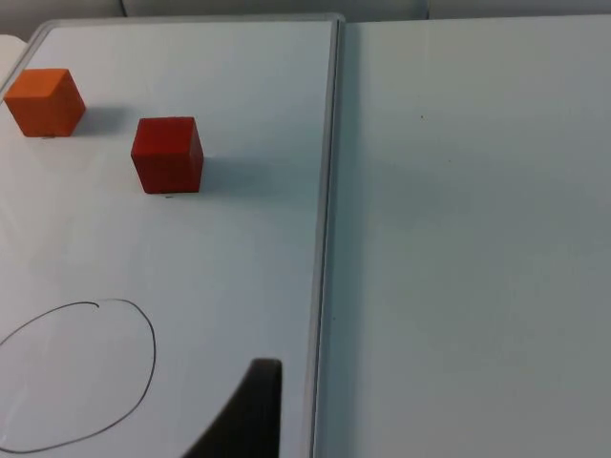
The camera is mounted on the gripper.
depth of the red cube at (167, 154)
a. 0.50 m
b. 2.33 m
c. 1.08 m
a.
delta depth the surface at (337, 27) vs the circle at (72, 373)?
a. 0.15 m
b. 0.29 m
b.
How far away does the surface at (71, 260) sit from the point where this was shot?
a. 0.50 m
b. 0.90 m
a.
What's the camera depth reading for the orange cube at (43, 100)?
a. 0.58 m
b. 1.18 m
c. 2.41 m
a.
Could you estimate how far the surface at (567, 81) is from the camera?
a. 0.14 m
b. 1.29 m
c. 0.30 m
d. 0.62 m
d.
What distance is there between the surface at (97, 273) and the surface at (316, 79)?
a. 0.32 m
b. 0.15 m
a.
